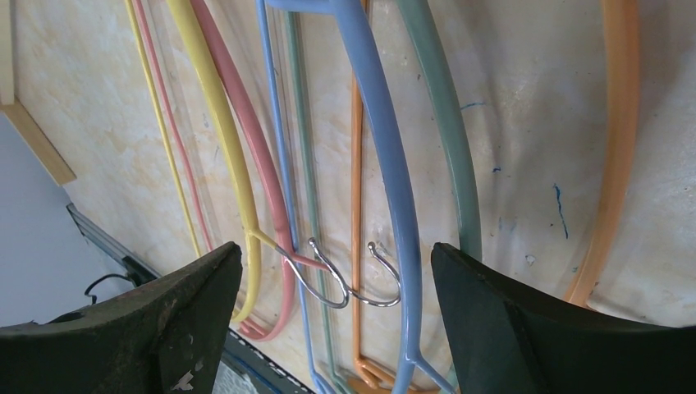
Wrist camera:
The distance separating the small metal hook at pixel (336, 305) from the fingertips is five inches.
